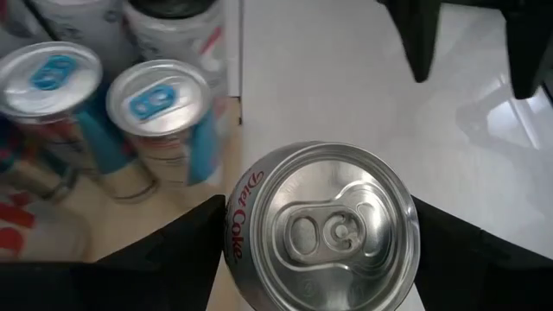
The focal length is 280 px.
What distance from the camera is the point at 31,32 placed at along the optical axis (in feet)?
0.61

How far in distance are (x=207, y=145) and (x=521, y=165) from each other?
43.8cm

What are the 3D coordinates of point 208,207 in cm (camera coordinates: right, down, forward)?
(-2.3, 1.6, 9.2)

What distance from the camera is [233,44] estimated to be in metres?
0.43

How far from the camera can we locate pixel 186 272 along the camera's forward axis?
0.237ft

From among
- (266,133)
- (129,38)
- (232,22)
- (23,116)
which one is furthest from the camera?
(232,22)

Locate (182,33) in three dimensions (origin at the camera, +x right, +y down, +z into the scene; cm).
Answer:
(-5.4, -7.0, 15.7)

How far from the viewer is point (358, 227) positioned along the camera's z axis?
87 mm

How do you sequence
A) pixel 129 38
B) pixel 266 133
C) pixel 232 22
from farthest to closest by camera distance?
pixel 232 22
pixel 266 133
pixel 129 38

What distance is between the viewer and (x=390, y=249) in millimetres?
85

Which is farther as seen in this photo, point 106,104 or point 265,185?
point 106,104

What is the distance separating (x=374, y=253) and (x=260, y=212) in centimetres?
3.7

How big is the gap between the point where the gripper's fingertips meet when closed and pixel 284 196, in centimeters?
2.6

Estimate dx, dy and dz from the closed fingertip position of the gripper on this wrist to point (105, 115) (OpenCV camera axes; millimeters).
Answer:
(-111, -44, 53)

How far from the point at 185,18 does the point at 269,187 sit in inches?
4.78

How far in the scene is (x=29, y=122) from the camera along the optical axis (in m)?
0.14

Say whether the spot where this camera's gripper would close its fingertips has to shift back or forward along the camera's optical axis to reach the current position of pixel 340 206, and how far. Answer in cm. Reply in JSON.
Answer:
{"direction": "back", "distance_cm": 2.3}

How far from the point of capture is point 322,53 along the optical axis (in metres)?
0.44

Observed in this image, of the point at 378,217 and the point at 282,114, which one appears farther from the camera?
the point at 282,114

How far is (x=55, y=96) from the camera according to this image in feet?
0.47

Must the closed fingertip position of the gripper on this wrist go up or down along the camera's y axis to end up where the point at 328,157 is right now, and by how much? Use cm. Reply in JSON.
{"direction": "up", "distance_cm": 1.9}

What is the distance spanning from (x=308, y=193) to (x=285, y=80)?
0.34 m

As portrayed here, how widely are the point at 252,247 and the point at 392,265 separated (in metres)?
0.04

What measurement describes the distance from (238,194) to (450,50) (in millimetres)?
542

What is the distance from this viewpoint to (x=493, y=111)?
429 mm

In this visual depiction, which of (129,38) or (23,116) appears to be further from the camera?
(129,38)

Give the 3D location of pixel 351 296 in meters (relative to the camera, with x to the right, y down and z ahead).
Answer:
(0.021, 0.041, 0.082)
